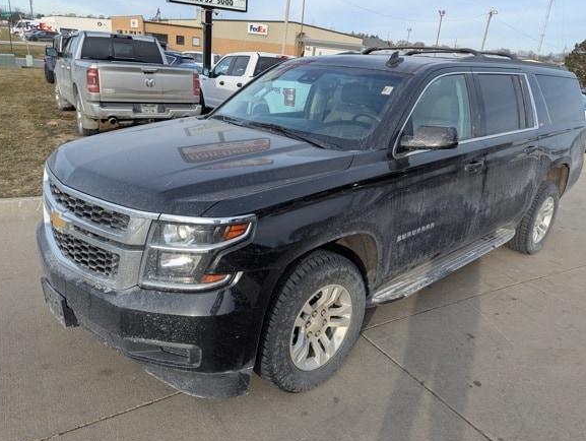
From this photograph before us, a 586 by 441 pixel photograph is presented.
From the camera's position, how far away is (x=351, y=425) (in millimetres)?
2646

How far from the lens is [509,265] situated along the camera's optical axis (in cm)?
510

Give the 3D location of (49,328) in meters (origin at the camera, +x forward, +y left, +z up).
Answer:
(3.33, 1.67, -0.74)

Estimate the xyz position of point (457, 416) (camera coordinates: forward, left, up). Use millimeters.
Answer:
(2780, -945, -1122)

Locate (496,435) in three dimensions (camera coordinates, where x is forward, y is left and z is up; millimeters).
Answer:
(2659, -1116, -1179)

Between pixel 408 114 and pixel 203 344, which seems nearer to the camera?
pixel 203 344

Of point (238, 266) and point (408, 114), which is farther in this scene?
point (408, 114)

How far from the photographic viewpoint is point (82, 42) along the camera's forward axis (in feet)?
31.6

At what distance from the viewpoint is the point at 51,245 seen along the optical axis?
277cm

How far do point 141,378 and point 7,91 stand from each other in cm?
1450

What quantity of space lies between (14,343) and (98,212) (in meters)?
1.41

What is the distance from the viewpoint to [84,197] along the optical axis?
2423mm

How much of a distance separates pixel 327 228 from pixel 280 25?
62.0 m

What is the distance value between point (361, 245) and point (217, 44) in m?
65.6

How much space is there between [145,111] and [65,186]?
630 cm

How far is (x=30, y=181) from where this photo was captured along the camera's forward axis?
20.0 feet

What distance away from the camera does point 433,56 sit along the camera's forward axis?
407 cm

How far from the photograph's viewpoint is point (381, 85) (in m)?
3.37

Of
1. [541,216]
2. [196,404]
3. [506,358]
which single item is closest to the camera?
[196,404]

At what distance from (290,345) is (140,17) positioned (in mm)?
74271

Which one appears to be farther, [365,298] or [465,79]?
[465,79]

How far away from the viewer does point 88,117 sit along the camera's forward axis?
8.40 metres

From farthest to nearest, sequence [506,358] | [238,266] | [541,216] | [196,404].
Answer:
[541,216] > [506,358] > [196,404] > [238,266]
